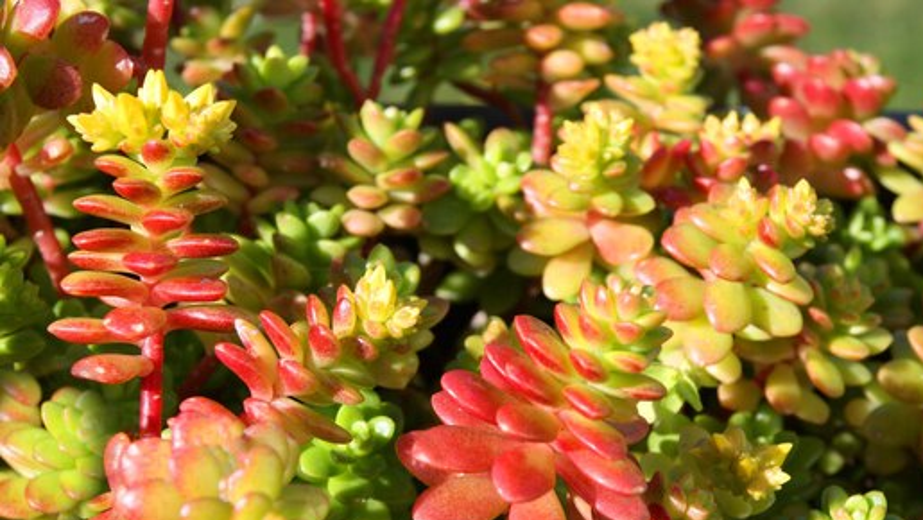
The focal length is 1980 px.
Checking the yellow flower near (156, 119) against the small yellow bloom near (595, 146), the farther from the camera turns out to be the small yellow bloom.
